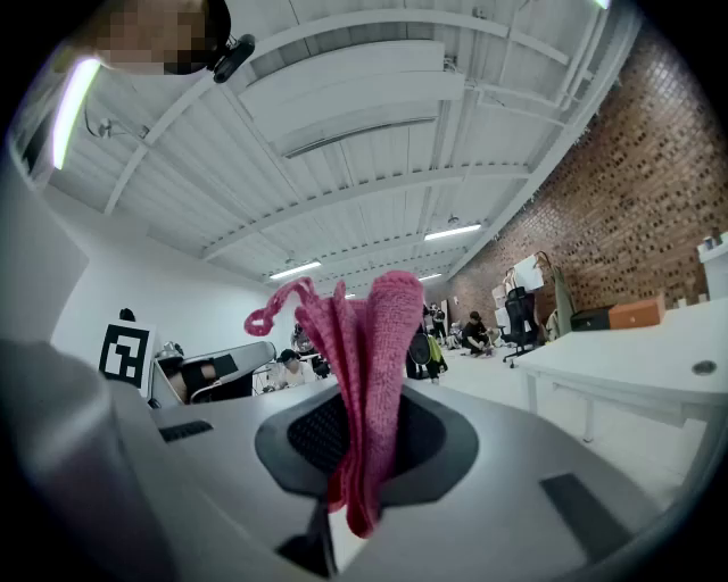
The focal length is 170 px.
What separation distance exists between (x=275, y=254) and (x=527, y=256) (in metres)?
4.917

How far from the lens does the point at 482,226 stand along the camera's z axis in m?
3.551

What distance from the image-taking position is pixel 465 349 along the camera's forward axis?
4.113m

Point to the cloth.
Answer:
[367,374]

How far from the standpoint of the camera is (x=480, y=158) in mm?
1803

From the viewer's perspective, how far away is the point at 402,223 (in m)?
3.232

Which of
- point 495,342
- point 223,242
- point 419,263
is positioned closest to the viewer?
point 223,242

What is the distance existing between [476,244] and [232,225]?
539.3 centimetres

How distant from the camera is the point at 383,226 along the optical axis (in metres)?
3.252

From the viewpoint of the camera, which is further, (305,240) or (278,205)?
(305,240)

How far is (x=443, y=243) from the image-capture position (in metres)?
4.436

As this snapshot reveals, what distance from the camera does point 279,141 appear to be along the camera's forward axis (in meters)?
1.096

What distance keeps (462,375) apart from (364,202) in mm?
3196

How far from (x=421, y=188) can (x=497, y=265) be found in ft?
8.658

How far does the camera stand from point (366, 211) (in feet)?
8.928

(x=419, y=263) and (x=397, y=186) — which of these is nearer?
(x=397, y=186)

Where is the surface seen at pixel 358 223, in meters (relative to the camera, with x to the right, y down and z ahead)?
(-0.172, -1.217, 2.976)

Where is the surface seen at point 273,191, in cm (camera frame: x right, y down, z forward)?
(-122.4, -128.0, 186.8)
